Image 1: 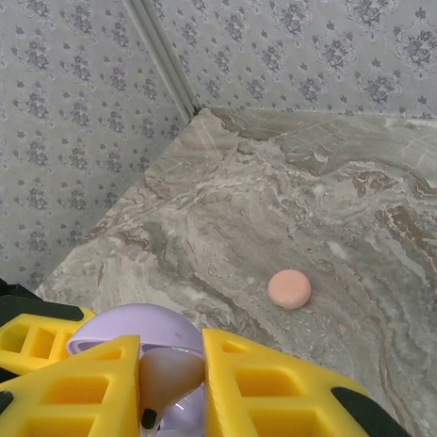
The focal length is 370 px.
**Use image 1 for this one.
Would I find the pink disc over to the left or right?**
right

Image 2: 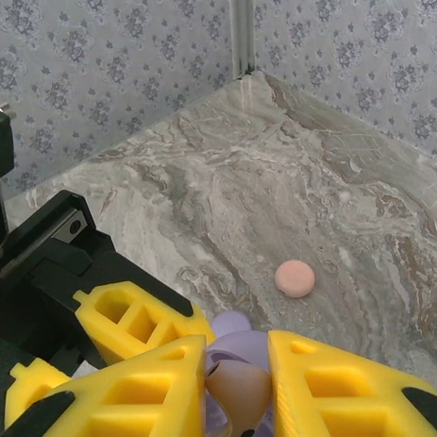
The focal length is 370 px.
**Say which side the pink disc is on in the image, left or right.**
right

